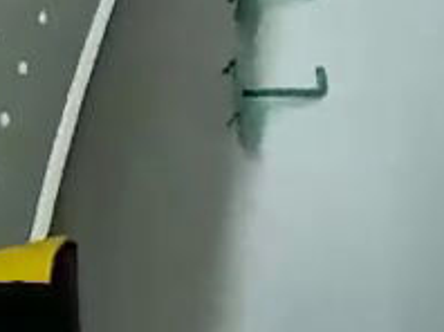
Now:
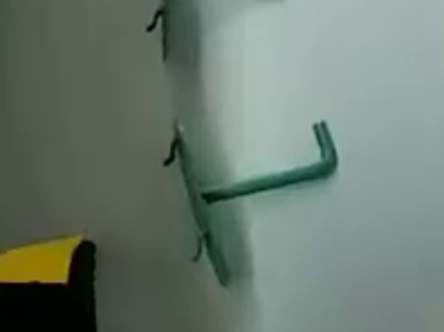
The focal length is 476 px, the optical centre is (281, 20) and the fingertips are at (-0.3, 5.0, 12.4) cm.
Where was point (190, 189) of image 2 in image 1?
[235, 86]
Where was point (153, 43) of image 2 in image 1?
[230, 10]
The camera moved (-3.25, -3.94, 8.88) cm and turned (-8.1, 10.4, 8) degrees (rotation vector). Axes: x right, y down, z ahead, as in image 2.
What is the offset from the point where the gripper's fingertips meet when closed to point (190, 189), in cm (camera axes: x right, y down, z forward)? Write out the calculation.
In image 1: (235, 86)
Lens distortion: large, but it mostly cancels out here
Corrected for the turn = (235, 86) rotated by (8.1, -10.4, -8) degrees = (152, 31)
Disparity in y = 31 - 189 = -158 px
Pixels from centre = 31 - 20 = 11 px
Depth = (focal length · move down - pixels from centre · move ahead) / disparity = (476 · (-3.94) - 11 · 8.88) / (-158) = (-1875.44 - 97.68) / (-158) = -1973.12 / (-158) = 12.5 cm
Right of the camera ≈ -2.5 cm
Down from the camera ≈ 4.7 cm
Offset = (right, down, depth) - fingertips = (-2.5, 4.7, 12.5) - (-0.3, 5.0, 12.4) = (-2.2, -0.3, 0.1) cm
Between the fingers? maybe
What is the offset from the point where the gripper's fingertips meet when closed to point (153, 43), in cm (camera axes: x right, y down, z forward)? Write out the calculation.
In image 1: (230, 10)
Lens distortion: small
Corrected for the turn = (230, 10) rotated by (8.1, -10.4, -8) degrees = (133, -46)
Disparity in y = -46 - 43 = -89 px
Pixels from centre = -46 - 20 = -66 px
Depth = (focal length · move down - pixels from centre · move ahead) / disparity = (476 · (-3.94) - (-66) · 8.88) / (-89) = (-1875.44 - (-586.08)) / (-89) = -1289.36 / (-89) = 14.5 cm
Right of the camera = (x - centre x) · depth / focal length = (153 - 281) · 14.5 / 476 = -3.9 cm
Down from the camera = (y - centre y) · depth / focal length = (43 - 20) · 14.5 / 476 = 0.7 cm
Offset = (right, down, depth) - fingertips = (-3.9, 0.7, 14.5) - (-0.3, 5.0, 12.4) = (-3.6, -4.3, 2.1) cm
Between the fingers? no
